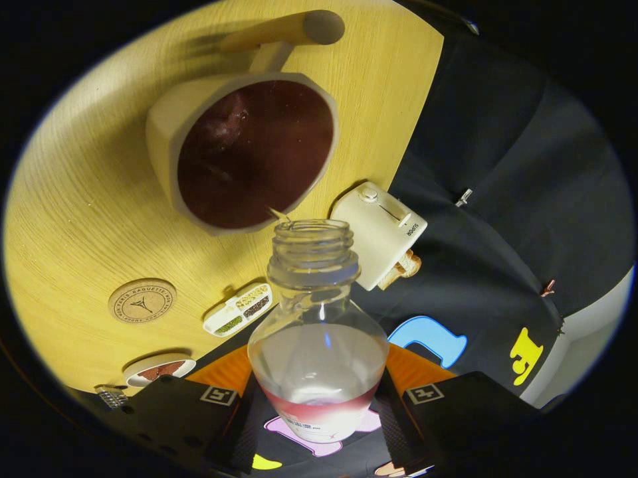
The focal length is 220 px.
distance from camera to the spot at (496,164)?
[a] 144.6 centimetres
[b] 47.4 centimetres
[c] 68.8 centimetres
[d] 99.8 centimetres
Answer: [c] 68.8 centimetres
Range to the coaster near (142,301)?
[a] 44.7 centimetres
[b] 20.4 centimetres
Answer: [b] 20.4 centimetres
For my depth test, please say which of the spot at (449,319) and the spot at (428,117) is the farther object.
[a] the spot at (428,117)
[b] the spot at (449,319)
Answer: [a] the spot at (428,117)
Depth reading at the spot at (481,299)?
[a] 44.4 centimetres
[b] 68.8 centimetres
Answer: [b] 68.8 centimetres
